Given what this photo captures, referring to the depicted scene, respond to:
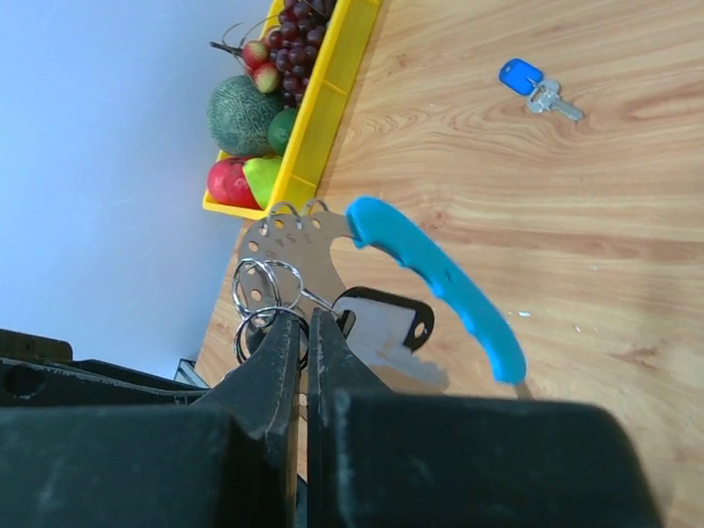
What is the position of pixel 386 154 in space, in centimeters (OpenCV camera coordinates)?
(3.6, -11.9, 51.6)

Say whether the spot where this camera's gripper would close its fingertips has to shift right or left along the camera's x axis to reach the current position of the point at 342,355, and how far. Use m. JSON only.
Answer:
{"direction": "right", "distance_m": 0.019}

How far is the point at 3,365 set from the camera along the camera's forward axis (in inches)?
4.22

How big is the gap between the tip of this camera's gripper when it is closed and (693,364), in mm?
234

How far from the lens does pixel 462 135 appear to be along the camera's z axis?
439mm

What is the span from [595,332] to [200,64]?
27.09 inches

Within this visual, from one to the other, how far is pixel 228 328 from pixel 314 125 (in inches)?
12.58

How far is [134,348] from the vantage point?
73.5cm

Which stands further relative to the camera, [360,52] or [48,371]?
[360,52]

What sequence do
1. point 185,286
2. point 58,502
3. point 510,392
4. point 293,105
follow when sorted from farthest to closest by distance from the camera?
1. point 185,286
2. point 293,105
3. point 510,392
4. point 58,502

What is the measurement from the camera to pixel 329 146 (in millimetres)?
600

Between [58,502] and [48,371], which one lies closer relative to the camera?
[58,502]

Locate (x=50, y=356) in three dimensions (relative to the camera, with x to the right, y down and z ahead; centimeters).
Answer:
(-10.7, 3.3, 15.7)

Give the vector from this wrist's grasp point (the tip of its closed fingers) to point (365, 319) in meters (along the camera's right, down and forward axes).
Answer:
(0.026, 0.003, 0.021)

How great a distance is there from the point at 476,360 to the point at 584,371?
0.08 metres

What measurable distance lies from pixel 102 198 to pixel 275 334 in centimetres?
67.6

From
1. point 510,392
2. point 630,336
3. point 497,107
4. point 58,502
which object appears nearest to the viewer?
point 58,502

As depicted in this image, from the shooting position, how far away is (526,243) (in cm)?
35.9

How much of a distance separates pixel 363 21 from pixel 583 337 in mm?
473

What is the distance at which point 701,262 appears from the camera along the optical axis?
0.28 m

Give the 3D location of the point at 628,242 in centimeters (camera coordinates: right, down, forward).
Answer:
(16.9, -1.3, 30.7)

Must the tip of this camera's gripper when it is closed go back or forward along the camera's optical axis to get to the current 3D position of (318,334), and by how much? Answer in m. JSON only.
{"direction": "back", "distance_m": 0.033}

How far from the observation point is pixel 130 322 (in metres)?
0.73

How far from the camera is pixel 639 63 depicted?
335 millimetres

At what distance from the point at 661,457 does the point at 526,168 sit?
210 mm

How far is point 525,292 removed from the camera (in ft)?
1.14

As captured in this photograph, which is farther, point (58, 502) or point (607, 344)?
point (607, 344)
